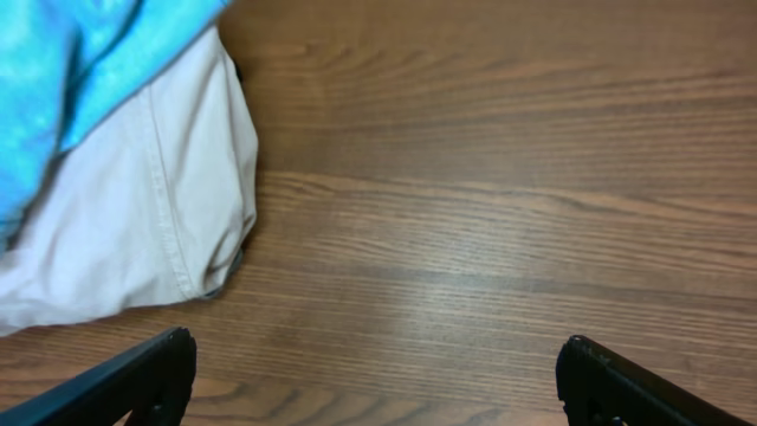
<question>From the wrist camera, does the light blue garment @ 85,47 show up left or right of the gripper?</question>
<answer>Left, as far as I can tell.</answer>
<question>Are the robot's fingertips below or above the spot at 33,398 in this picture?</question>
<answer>The robot's fingertips appear above the spot at 33,398 in the picture.</answer>
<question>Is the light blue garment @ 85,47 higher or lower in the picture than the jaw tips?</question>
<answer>In the picture, the light blue garment @ 85,47 appears higher than the jaw tips.</answer>
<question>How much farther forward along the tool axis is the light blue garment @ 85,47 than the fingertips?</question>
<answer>It's 17 cm.</answer>
